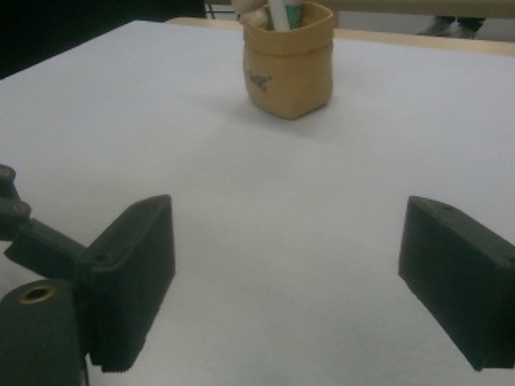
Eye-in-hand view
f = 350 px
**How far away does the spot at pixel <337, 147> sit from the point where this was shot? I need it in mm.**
276

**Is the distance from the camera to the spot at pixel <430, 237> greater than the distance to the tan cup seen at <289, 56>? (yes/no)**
No

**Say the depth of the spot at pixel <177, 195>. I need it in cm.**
25.5

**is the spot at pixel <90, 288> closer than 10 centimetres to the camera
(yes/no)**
Yes

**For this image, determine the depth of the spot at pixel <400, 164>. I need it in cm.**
25.2

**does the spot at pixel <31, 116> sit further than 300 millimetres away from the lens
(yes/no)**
Yes

